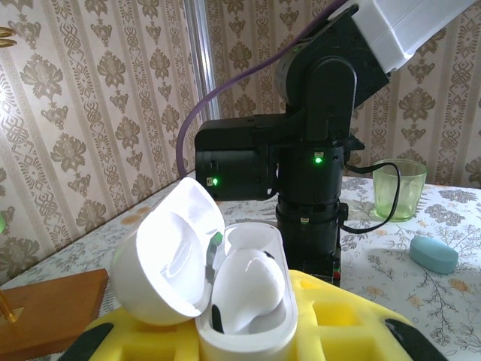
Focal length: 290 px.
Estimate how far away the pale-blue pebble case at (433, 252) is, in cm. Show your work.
Real span ≈ 4.4 cm
Opposite edges: (426, 269), (439, 240)
Apparent span = √((439 - 426)² + (269 - 240)²) = 32 px
Distance = focal length × real span / apparent span = 290 × 4.4 / 32 = 39.9 cm
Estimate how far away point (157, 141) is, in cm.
73.7
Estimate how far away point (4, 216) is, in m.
0.467
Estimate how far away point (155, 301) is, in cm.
6.2
